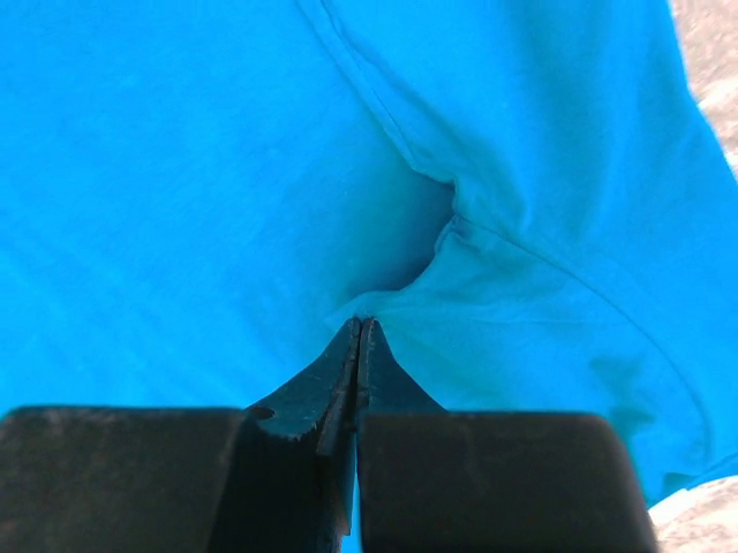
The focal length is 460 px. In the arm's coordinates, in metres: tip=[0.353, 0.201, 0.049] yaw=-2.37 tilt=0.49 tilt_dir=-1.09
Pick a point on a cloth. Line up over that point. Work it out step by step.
Cloth: pixel (498, 179)
Where the gripper would land: (351, 284)
Gap right in the image ≈ 0.056 m
Gap up in the image ≈ 0.042 m
Image right, in the arm's axes = (cos(yaw), sin(yaw)) = (cos(-2.37), sin(-2.37)) = (-0.717, -0.697)
Image up, in the arm's axes = (-sin(yaw), cos(yaw)) = (0.697, -0.717)
Move = gap right × image right + gap up × image up = 0.056 × (-0.717, -0.697) + 0.042 × (0.697, -0.717) = (-0.011, -0.069) m
Goal = tip + move = (0.353, 0.201) + (-0.011, -0.069) = (0.342, 0.132) m
Distance to move = √((-0.011)² + (-0.069)²) = 0.070 m
Lined up before moving (within 0.02 m)? 0.070 ≥ 0.02, so no
